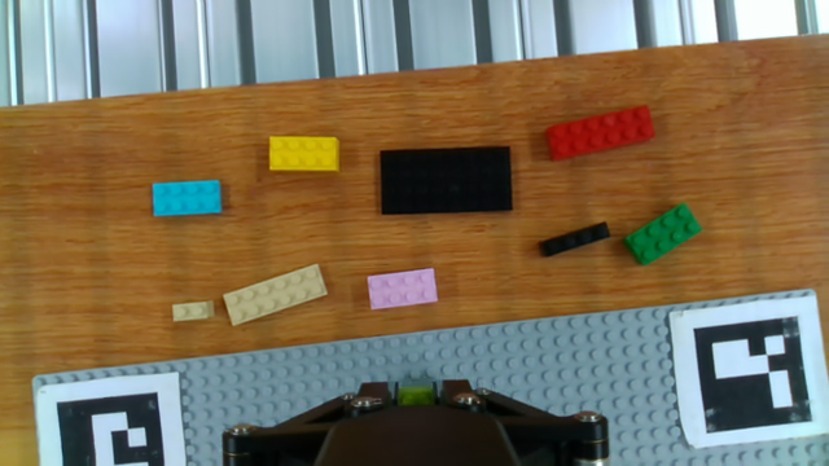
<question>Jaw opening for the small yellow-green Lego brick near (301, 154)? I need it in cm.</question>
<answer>roughly 1.6 cm</answer>
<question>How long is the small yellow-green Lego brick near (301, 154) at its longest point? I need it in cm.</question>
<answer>It comes to about 3.3 cm.</answer>
